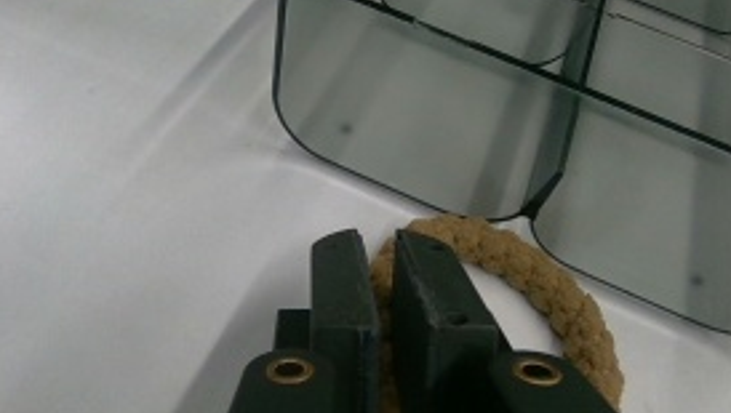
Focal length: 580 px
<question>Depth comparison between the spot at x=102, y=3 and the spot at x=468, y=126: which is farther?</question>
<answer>the spot at x=102, y=3</answer>
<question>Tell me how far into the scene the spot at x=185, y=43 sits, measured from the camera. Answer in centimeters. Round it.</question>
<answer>~15 cm</answer>
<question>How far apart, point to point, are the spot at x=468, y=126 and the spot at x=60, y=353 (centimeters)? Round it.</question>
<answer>~8 cm</answer>
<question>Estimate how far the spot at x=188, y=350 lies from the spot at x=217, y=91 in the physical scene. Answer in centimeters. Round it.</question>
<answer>~7 cm</answer>
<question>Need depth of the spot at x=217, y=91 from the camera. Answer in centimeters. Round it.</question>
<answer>~14 cm</answer>
